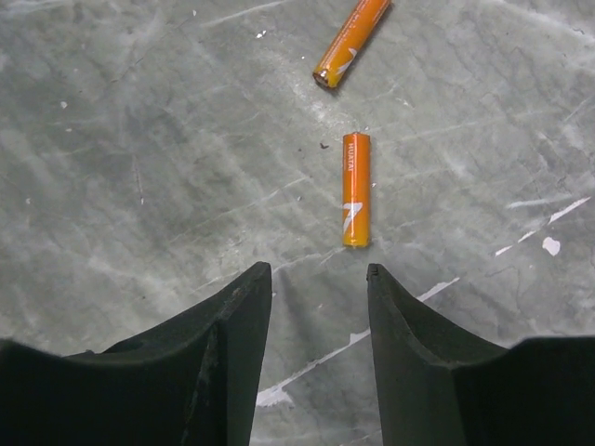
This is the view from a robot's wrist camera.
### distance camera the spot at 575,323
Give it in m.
0.147 meters

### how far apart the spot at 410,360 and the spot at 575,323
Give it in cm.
12.2 centimeters

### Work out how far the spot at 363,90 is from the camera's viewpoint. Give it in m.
0.158 meters

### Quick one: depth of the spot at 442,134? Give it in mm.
153 millimeters

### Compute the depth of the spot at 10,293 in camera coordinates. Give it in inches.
7.4 inches

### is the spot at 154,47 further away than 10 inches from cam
no

